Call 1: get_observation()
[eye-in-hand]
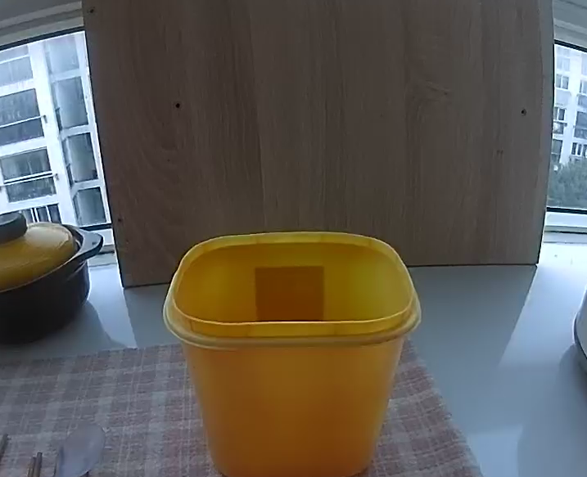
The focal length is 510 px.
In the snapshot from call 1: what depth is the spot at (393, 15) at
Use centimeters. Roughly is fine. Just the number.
53
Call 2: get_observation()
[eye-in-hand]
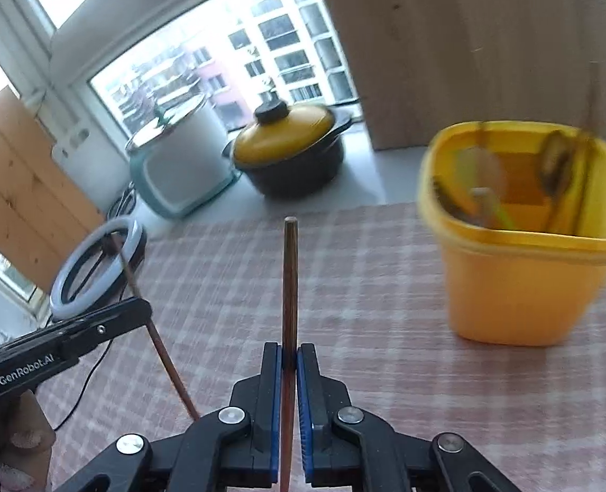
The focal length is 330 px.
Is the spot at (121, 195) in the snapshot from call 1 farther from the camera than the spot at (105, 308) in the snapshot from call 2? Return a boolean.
True
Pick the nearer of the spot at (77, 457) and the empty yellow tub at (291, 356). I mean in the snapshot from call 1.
empty yellow tub at (291, 356)
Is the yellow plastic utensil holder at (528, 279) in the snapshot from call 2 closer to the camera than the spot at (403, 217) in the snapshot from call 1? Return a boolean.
True
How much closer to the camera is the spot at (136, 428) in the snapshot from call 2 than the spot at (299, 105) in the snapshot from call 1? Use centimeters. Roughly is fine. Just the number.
26
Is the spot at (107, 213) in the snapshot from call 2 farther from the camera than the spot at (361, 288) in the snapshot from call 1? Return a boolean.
True
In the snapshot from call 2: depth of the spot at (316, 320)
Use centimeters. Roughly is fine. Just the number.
31
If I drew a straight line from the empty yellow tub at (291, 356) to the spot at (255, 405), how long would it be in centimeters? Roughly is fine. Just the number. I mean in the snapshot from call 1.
5
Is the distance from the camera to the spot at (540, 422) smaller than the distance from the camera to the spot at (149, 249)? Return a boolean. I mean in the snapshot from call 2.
True
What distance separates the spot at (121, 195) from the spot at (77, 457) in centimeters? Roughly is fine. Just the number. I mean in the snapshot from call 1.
30
